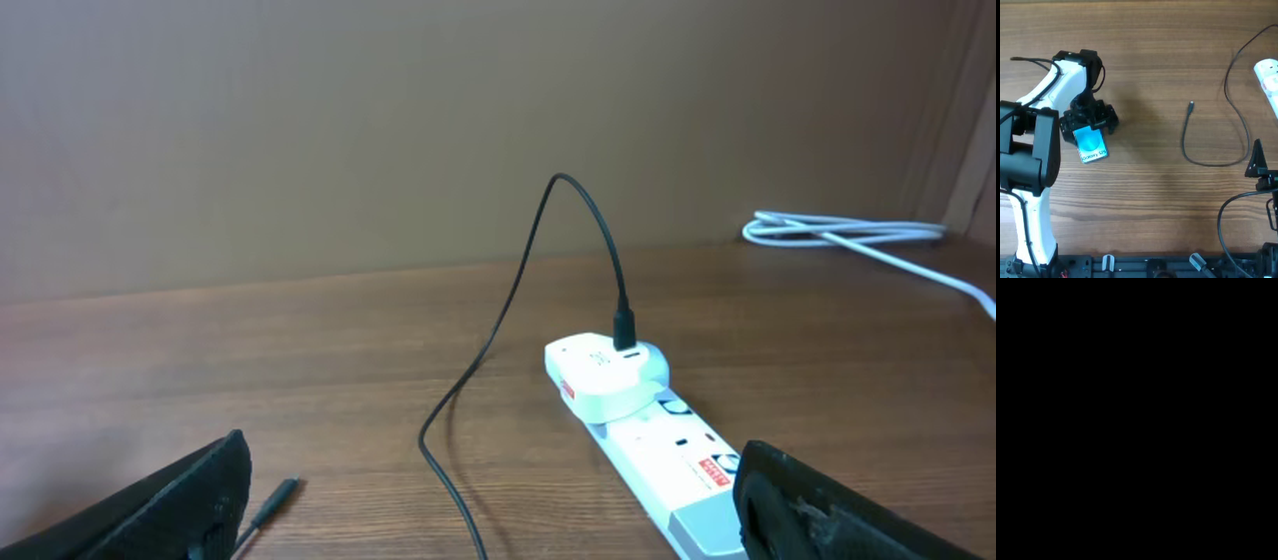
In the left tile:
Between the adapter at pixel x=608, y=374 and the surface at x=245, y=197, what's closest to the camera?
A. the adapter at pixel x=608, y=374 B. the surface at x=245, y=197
A.
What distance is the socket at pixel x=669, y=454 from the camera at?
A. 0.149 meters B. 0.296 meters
B.
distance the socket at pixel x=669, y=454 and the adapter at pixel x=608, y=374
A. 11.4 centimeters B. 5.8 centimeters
B.
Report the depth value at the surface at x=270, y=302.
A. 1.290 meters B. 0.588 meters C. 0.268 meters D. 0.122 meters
B.
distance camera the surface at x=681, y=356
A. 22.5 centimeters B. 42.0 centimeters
B.
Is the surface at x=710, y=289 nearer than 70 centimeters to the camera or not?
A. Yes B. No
A.
